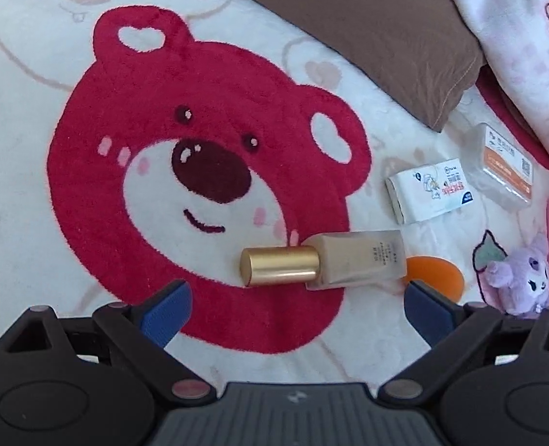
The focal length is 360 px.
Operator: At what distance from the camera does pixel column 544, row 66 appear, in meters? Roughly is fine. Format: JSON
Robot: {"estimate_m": 0.25}
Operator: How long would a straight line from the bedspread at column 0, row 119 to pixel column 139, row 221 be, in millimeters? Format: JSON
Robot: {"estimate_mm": 129}
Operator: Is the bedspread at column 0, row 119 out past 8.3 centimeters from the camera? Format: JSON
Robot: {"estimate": true}
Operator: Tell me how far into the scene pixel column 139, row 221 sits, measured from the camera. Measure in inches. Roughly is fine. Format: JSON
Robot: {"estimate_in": 8}
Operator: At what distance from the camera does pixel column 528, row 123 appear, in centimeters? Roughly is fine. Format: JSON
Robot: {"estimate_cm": 35}
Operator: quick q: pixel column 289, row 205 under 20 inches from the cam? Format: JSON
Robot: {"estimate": true}
